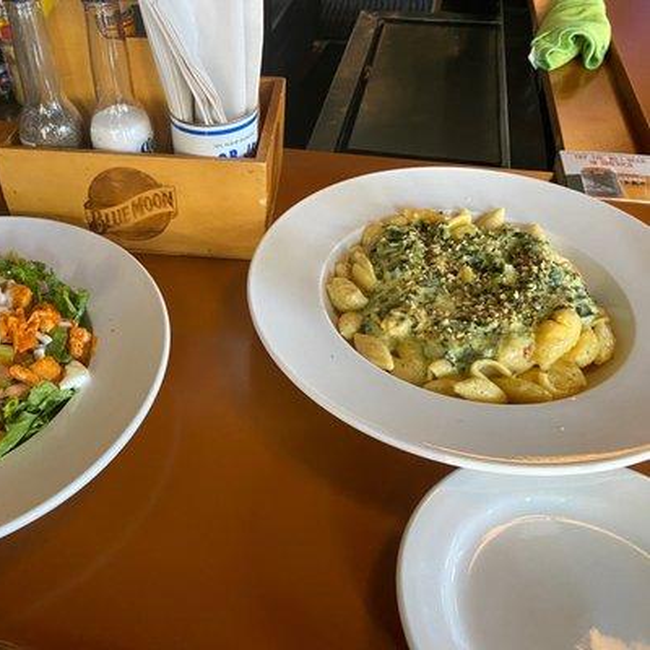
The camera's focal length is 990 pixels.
Query: Now find how far the napkin holder at (153,189) is from the blue and white cup at (216,138). In centimeters, please.
Result: 6.7 cm.
Query: For this image, determine the depth of the shell pasta. In centimeters, please.
Result: 71.4 cm.
Query: What distance is there between the shell pasta at (468,306) and the spot at (220,216) (centimeters)?
Result: 21.3 cm.
Query: How much distance lies between the spot at (372,535) and the spot at (197,532), point to point (centimeters)?
Result: 11.2 cm.
Query: Tell which is farther away: the spot at (372,535) or the blue and white cup.
Result: The blue and white cup.
Query: Let me know the depth of the napkin holder. In centimeters, please.
Result: 79.6 cm.
